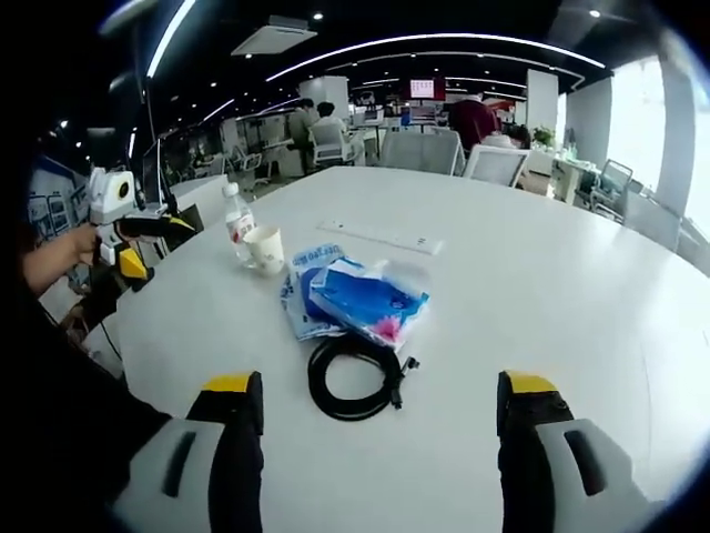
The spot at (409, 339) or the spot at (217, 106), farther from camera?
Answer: The spot at (217, 106)
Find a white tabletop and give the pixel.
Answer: (533, 278)
